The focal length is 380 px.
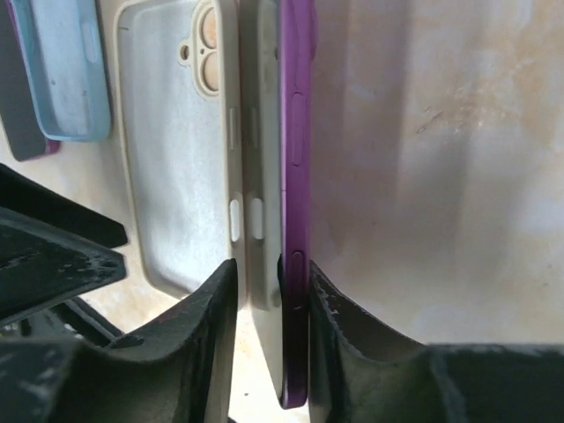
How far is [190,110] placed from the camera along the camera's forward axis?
0.184m

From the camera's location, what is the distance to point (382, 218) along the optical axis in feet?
0.462

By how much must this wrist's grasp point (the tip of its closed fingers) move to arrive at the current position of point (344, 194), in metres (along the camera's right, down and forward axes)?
(0.029, -0.028, -0.001)

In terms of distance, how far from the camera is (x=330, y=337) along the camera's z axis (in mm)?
77

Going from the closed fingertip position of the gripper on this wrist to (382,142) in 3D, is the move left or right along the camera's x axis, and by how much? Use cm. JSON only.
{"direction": "right", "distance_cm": 4.0}

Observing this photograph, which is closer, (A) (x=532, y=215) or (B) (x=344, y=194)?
(A) (x=532, y=215)

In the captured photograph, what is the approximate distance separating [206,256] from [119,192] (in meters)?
0.081

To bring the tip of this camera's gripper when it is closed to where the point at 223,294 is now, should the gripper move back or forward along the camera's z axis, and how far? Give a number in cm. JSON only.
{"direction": "back", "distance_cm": 4.2}

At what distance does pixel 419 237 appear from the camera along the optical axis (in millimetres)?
134

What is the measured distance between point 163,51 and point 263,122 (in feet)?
0.233

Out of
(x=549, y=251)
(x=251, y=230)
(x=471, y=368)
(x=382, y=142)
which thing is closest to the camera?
(x=471, y=368)

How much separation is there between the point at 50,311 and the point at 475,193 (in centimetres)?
37.4

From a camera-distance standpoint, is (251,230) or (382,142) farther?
(251,230)

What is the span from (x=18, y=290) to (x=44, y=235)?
0.026 m

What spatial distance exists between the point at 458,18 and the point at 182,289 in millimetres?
181

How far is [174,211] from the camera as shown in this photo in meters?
0.210

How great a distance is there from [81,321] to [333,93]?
0.292 metres

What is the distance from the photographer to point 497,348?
35 millimetres

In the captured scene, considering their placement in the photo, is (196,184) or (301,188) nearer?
(301,188)

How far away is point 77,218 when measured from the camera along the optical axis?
21.2 centimetres

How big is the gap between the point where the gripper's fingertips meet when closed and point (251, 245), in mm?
33

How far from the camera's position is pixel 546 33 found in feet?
0.332

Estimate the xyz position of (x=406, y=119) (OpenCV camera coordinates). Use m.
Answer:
(0.042, -0.031, 0.127)

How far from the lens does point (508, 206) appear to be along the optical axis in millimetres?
116

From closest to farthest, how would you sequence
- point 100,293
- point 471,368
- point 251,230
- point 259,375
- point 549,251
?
point 471,368 < point 549,251 < point 251,230 < point 259,375 < point 100,293

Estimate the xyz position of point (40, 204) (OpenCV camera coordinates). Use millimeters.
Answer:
(-130, -4, 203)

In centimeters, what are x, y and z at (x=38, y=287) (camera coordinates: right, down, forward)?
(-10.5, 3.3, 16.1)
